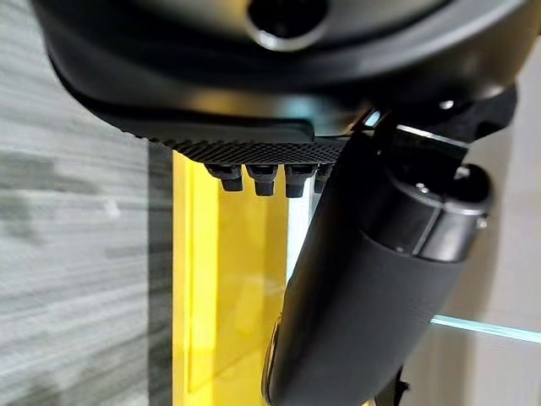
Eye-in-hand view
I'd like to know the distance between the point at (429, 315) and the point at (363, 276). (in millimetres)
22 millimetres
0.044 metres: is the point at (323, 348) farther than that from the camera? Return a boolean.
True
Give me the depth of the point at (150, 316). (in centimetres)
73.8 centimetres
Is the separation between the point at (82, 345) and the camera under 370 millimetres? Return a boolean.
False
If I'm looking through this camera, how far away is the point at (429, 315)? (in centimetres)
6.6 centimetres
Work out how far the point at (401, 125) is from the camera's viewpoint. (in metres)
0.057 metres
